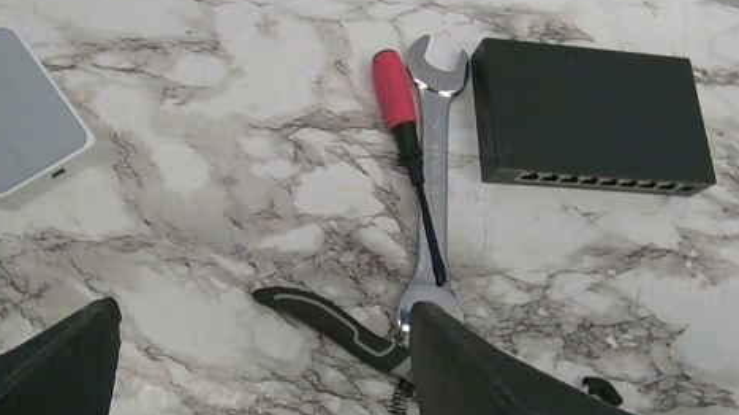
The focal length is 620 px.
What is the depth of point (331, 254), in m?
0.388
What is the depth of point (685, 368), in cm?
39.6
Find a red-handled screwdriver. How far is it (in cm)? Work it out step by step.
Pixel: (393, 87)
Opposite edges: (382, 50), (446, 271)
Size in pixels = √((446 - 382)² + (271 - 50)²) = 230 px
Actual size ≈ 15.7 cm
Depth = focal length × actual size / size in pixels = 620 × 15.7 / 230 = 42.3 cm
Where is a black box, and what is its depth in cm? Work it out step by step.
Pixel: (568, 118)
Opposite edges: (475, 109), (704, 125)
Size in pixels = √((704 - 475)² + (125 - 109)²) = 230 px
Actual size ≈ 16.2 cm
Depth = focal length × actual size / size in pixels = 620 × 16.2 / 230 = 43.7 cm
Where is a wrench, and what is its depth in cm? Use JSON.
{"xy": [439, 86], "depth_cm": 43.2}
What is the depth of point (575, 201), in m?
0.424
